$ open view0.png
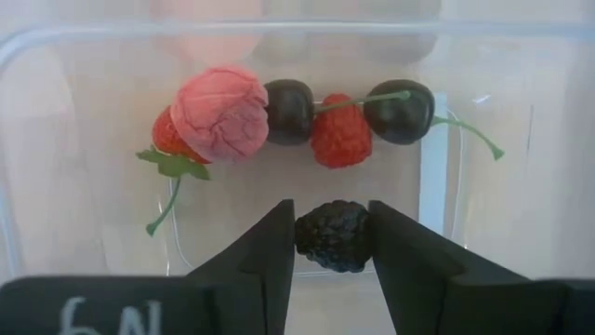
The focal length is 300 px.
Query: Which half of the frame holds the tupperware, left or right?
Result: left
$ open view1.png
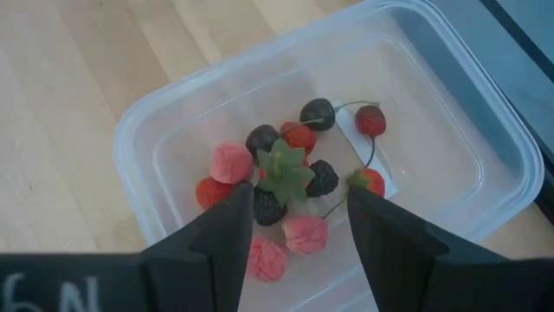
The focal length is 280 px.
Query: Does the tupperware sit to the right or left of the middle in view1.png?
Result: right
